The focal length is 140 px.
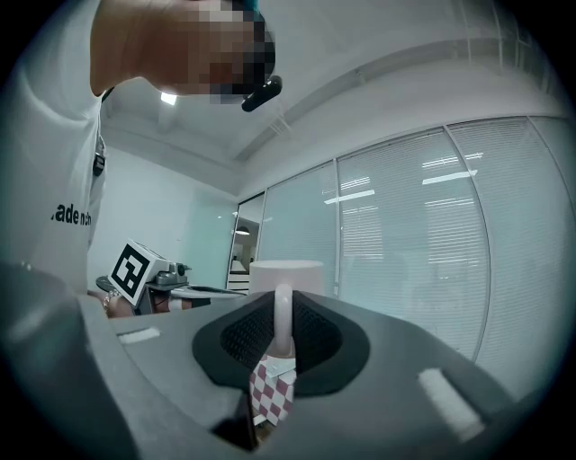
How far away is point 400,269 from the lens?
827mm

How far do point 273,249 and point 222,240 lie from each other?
1.46 meters

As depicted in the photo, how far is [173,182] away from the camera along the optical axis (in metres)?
2.10

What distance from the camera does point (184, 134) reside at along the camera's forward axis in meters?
2.26

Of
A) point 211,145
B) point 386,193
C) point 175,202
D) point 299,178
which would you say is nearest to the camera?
point 386,193

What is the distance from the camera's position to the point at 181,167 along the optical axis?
2.23 m

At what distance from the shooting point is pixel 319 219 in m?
1.42

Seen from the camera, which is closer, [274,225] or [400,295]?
[400,295]

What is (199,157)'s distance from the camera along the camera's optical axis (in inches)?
98.12

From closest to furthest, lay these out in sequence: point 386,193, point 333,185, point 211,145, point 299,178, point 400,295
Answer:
point 400,295, point 386,193, point 333,185, point 299,178, point 211,145

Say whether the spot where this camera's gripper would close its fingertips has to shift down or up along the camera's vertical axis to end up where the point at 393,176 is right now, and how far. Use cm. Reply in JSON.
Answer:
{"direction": "up", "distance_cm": 51.6}

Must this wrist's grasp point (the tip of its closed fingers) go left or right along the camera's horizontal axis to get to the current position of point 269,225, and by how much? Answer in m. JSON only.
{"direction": "left", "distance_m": 0.268}

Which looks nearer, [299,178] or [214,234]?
[299,178]

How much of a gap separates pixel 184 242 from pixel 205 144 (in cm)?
226.6

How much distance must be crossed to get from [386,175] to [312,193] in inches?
31.82

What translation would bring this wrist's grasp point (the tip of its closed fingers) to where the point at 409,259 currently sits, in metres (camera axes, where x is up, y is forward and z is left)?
(-0.176, 0.692, -0.901)

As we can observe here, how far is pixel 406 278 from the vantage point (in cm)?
77.7

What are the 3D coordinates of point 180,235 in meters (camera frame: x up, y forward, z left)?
(-0.140, 2.140, 2.001)

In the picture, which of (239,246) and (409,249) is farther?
(239,246)

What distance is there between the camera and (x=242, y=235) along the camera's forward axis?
276.4 centimetres

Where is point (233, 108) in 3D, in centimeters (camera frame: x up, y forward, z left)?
(224.1, 193.8, 101.7)

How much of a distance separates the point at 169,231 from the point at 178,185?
2.976 ft

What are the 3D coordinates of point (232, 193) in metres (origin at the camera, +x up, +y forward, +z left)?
(0.801, 2.950, 1.278)

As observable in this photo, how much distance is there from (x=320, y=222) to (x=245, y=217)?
1881mm

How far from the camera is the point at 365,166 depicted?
3.923 feet

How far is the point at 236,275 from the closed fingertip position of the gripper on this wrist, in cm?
299.9

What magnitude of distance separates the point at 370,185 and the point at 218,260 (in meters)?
2.85
